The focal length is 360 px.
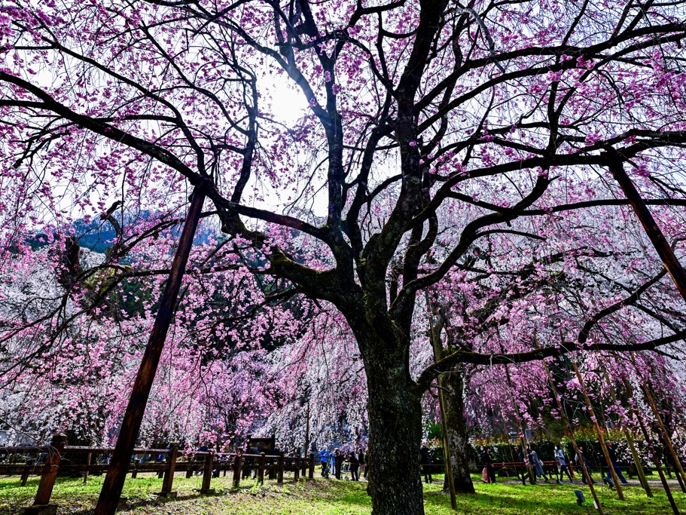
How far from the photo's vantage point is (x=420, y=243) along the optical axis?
580 cm

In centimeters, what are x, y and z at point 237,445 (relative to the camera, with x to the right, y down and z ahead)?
(-609, 1087, 2118)

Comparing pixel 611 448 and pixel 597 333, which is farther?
pixel 611 448

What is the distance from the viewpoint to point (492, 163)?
6.84m

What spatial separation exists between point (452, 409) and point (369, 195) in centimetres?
765

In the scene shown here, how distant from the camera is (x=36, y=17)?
13.9ft

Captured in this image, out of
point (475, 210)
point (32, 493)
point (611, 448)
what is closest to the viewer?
point (32, 493)

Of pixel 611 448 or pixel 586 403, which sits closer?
pixel 586 403

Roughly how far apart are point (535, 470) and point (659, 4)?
20.7 metres

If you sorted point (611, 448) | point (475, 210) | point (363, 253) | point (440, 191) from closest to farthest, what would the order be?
point (440, 191) < point (363, 253) < point (475, 210) < point (611, 448)

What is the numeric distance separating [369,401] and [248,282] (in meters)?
7.19

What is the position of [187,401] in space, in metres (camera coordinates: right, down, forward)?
(-5.77, 5.34, 13.63)

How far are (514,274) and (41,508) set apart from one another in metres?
8.85

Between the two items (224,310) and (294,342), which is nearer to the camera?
(224,310)

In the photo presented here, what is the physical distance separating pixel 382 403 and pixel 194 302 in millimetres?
8521

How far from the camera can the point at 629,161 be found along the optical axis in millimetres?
4108

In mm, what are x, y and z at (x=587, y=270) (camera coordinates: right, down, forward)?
(5577, 292, 8092)

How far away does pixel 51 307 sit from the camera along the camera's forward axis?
14.1m

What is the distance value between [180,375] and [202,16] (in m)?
14.2

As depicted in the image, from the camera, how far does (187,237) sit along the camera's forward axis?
3.34m

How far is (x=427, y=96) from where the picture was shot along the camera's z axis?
616 centimetres

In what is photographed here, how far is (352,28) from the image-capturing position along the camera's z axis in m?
6.15

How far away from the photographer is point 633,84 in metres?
4.34
